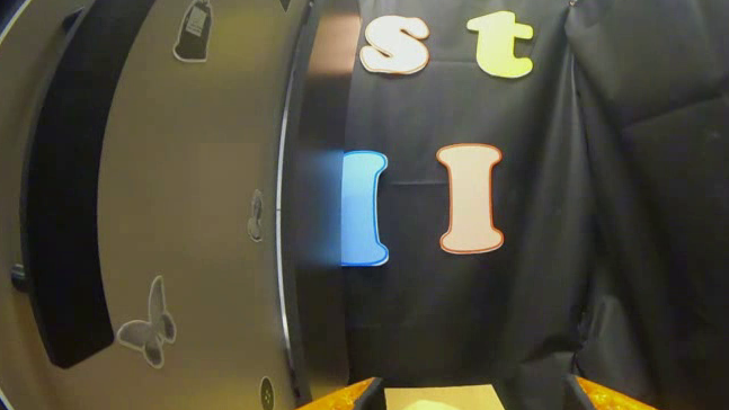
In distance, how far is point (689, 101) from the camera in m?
0.364

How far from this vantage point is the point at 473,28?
924 millimetres

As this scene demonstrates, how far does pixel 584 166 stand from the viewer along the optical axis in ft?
2.663

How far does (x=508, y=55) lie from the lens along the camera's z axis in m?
0.907

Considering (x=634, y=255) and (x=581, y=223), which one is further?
(x=581, y=223)

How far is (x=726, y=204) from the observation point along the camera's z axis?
303 mm

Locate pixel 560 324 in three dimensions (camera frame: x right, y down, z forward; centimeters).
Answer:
(51.7, 37.3, 81.8)

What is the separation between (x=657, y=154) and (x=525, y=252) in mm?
494

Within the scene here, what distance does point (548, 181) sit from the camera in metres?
0.867

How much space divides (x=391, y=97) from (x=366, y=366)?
82.7 cm

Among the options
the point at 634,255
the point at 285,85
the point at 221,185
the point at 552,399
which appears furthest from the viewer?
the point at 552,399

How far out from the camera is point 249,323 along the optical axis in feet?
0.998

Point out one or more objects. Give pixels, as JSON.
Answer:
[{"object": "long dark handle", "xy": [82, 157]}]

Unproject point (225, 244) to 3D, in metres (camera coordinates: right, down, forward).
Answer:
(-0.117, 0.034, 0.283)

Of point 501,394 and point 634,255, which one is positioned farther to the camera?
point 501,394

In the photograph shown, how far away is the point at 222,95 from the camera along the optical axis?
263mm

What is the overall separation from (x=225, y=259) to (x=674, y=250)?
651 millimetres

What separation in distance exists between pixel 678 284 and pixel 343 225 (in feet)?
2.399
